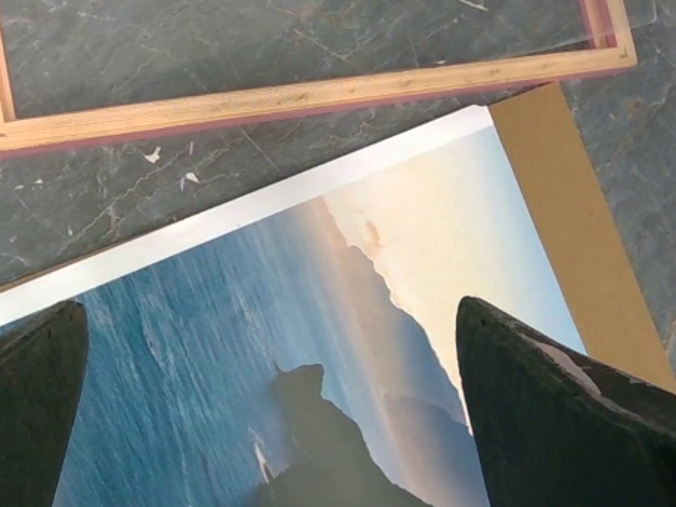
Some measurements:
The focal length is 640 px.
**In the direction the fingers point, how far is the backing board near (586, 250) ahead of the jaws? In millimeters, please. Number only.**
189

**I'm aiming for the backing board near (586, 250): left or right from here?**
right

